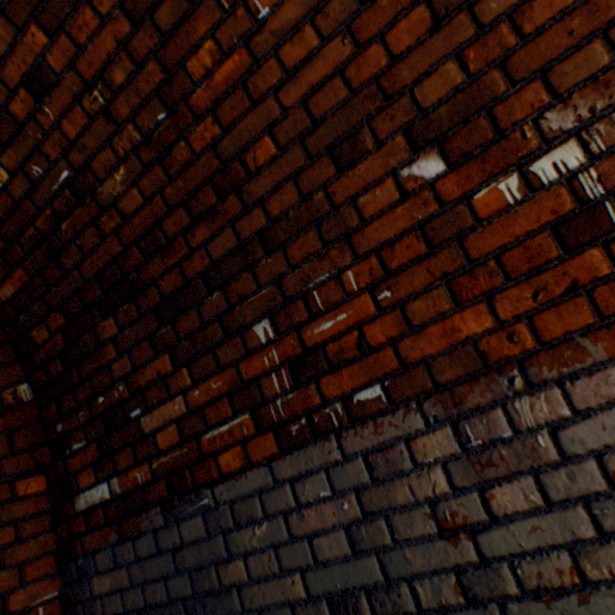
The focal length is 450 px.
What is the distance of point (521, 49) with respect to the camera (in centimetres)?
112

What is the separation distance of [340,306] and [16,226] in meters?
1.69

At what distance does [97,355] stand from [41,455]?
657 millimetres

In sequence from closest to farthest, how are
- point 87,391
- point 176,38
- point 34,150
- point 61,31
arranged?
point 176,38 < point 61,31 < point 34,150 < point 87,391

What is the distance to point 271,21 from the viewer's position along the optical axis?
1.44 m

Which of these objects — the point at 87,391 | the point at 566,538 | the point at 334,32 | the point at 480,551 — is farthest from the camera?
the point at 87,391

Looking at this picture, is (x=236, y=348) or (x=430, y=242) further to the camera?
(x=236, y=348)

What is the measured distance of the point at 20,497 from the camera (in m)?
2.31

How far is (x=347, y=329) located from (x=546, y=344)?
0.60 m

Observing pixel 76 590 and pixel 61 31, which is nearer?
pixel 61 31

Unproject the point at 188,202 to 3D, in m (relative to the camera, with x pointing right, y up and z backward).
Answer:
(-0.45, 0.41, -1.79)

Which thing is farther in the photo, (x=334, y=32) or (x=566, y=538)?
(x=334, y=32)

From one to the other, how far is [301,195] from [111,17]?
36.9 inches

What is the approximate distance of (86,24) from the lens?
169 centimetres

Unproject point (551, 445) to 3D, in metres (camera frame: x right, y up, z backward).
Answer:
(0.62, -0.35, -1.09)

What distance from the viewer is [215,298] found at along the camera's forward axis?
1.78 m

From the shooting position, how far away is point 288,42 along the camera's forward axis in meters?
1.44

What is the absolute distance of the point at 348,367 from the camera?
1.45 meters

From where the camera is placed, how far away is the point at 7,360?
250 cm

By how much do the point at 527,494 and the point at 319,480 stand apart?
2.15 ft

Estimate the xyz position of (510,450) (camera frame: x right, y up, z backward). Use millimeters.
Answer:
(541, -377, -1148)

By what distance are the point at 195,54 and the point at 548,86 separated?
1166 millimetres

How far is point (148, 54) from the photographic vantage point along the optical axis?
1.66 m
